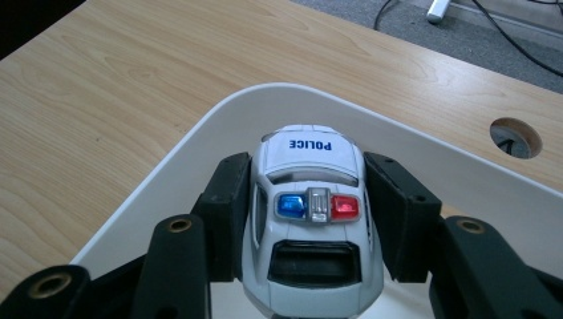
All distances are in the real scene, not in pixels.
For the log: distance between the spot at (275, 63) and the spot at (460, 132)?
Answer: About 0.212 metres apart.
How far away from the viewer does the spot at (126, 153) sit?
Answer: Estimated at 0.276 metres.
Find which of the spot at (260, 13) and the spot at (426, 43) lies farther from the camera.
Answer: Probably the spot at (426, 43).
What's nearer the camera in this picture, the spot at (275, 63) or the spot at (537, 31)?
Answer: It looks like the spot at (275, 63) is nearer.
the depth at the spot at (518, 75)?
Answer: The spot at (518, 75) sits about 1.211 metres away.
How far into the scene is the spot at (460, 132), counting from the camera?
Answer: It's 0.294 metres away.
